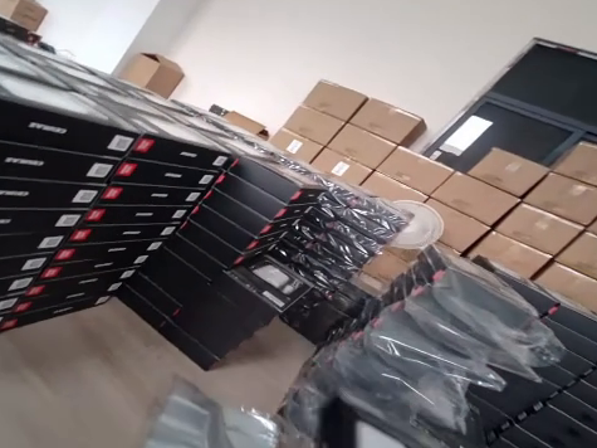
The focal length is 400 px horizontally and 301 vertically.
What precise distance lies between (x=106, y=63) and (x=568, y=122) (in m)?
3.390

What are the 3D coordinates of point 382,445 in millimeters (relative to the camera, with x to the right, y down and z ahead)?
(57, 216, 342)

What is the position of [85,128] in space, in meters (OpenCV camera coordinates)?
(-0.149, -0.088, 0.252)

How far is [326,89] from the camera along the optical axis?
7.701ft

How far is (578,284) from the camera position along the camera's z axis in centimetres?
224.3

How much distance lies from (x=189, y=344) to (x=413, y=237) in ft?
5.511

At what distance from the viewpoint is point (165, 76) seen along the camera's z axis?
9.122ft

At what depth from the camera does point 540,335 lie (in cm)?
43.6

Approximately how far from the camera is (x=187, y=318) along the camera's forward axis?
1.803 feet

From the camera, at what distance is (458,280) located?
1.474 ft

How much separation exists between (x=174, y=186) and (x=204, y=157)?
0.181 ft

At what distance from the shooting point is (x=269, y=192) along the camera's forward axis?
0.491m

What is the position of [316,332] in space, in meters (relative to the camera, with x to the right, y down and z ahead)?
(0.024, 0.260, 0.793)

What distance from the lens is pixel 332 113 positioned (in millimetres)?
2360

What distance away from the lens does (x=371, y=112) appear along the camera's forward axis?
234.3cm
